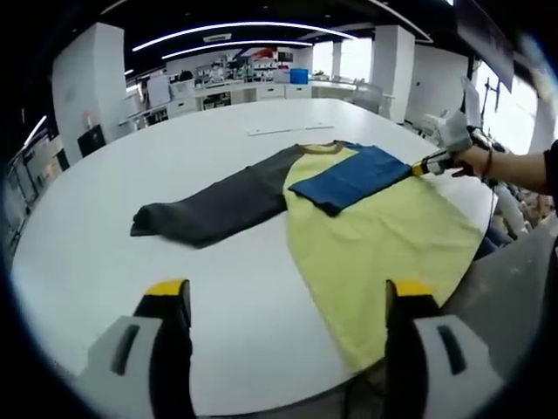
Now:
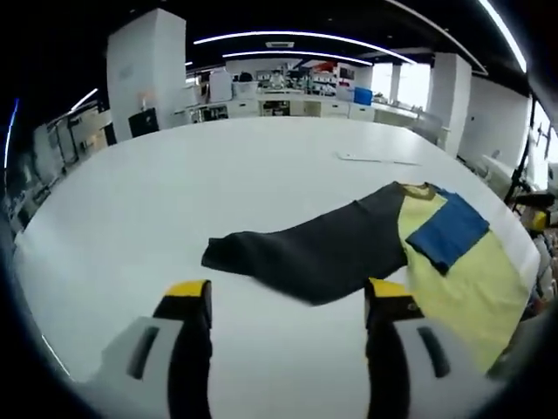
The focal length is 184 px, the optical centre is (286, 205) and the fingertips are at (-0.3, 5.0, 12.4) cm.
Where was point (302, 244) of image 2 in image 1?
[196, 206]
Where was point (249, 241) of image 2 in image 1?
[156, 209]
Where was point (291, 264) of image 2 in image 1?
[184, 220]
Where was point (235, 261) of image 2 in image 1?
[148, 226]
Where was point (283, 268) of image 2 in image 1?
[180, 225]
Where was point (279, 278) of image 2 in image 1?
[176, 233]
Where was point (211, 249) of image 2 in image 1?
[135, 223]
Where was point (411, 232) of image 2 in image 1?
[298, 181]
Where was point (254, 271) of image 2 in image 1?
[159, 230]
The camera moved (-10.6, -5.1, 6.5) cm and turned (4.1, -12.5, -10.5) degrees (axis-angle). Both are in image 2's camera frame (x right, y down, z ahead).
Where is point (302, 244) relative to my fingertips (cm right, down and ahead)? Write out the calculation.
Same point in image 1: (196, 206)
Lens distortion: too large to triangulate
Depth ≈ 23.2 cm
Right of the camera = (x − centre x) × depth / focal length = (302 − 286) × 23.2 / 184 = 2.0 cm
Down from the camera = (y − centre y) × depth / focal length = (244 − 205) × 23.2 / 184 = 4.9 cm
From the fingertips = (right, down, depth) − fingertips = (2.0, 4.9, 23.2) − (-0.3, 5.0, 12.4) = (2.3, -0.1, 10.8) cm
If I closed now, would that point be between the fingertips? no
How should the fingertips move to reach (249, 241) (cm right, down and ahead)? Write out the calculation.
Same point in image 1: (156, 209)
Lens distortion: too large to triangulate
Depth ≈ 21.1 cm
Right of the camera = (x − centre x) × depth / focal length = (249 − 286) × 21.1 / 184 = -4.2 cm
Down from the camera = (y − centre y) × depth / focal length = (241 − 205) × 21.1 / 184 = 4.1 cm
From the fingertips = (right, down, depth) − fingertips = (-4.2, 4.1, 21.1) − (-0.3, 5.0, 12.4) = (-3.9, -0.9, 8.7) cm
If I closed now, would that point be between the fingertips? no
